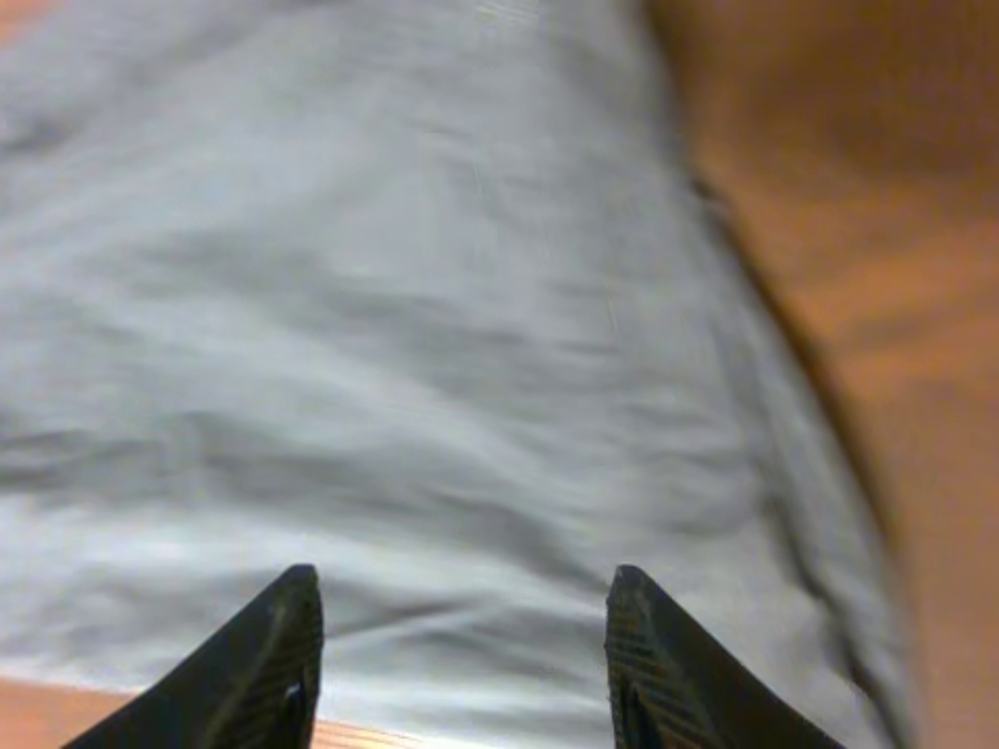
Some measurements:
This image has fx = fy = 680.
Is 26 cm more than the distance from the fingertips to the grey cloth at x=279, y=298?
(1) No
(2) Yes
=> (2)
